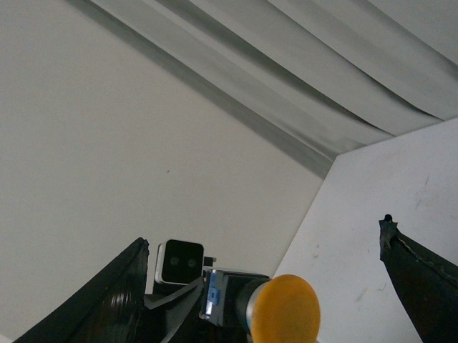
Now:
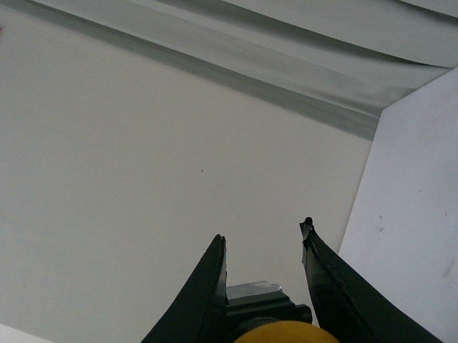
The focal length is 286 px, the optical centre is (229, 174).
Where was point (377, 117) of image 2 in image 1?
[332, 161]
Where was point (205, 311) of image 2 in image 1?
on the gripper
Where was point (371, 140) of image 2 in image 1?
[322, 179]
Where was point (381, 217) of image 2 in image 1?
[317, 246]
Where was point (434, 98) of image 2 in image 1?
[377, 156]
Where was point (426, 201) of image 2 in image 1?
[355, 238]
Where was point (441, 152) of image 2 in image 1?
[374, 200]
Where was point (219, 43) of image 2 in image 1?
[213, 61]
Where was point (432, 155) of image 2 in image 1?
[368, 201]
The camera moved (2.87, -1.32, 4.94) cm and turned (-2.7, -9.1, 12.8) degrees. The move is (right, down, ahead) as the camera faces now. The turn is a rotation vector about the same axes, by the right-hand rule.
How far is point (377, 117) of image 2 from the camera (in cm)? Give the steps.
Same point in image 1: (332, 161)
Lens distortion: small
Corrected for the turn = (332, 161) rotated by (2.7, 9.1, -12.8) degrees = (380, 116)
Shift in x = 380 - 377 = 3 px, too small to triangulate
Depth ~ 79.6 cm
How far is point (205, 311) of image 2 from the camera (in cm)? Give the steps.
Same point in image 1: it moves with the camera, so can't triangulate
Depth ~ 6.5 cm
